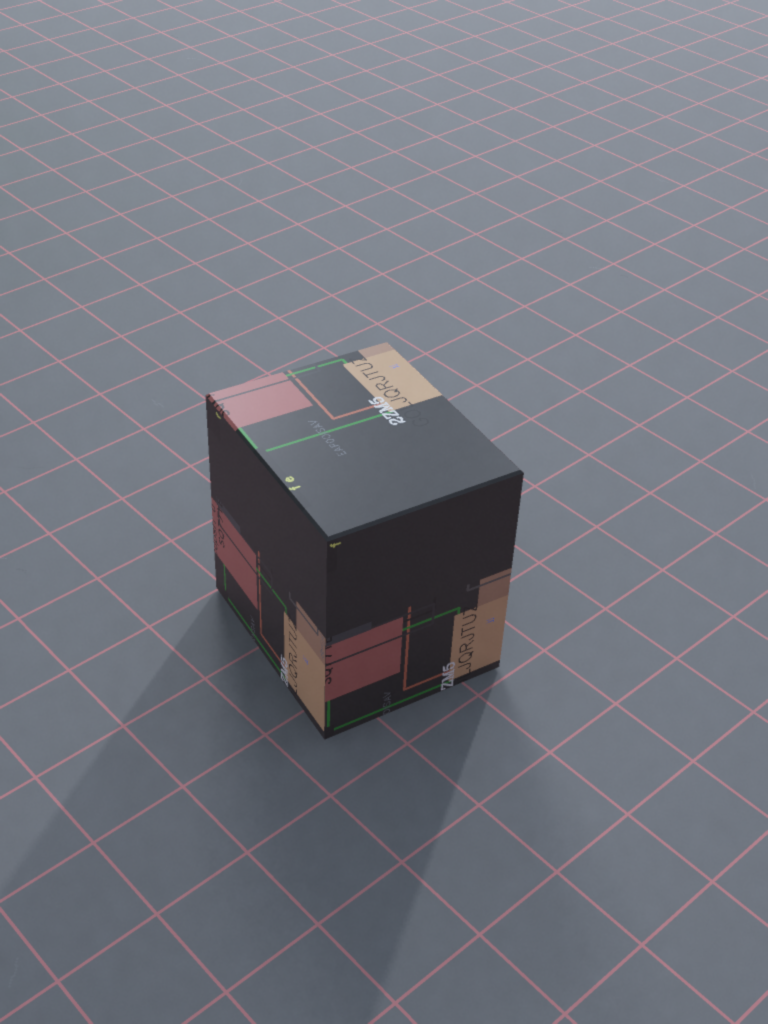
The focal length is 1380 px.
Depth reading at the box located at 361,533?
A) 19.6 centimeters
B) 34.0 centimeters
C) 6.5 centimeters
D) 11.3 centimeters
B)
Which object has the greater depth, the spot at pixel 265,620 or the spot at pixel 685,308?
A) the spot at pixel 685,308
B) the spot at pixel 265,620
A)
Assess if the spot at pixel 420,139 is at a larger distance from the camera than the spot at pixel 710,913.
A) Yes
B) No
A)
